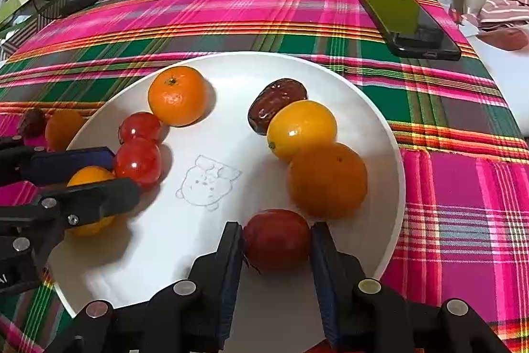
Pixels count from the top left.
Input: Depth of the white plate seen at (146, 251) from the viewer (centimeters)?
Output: Roughly 13.6 centimeters
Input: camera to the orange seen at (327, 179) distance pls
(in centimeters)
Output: Roughly 12.2 centimeters
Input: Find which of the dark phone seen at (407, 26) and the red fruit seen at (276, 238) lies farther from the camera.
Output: The dark phone
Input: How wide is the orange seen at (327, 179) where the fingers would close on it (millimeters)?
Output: Roughly 36 millimeters
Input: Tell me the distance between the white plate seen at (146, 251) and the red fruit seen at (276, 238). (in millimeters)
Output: Roughly 74 millimeters
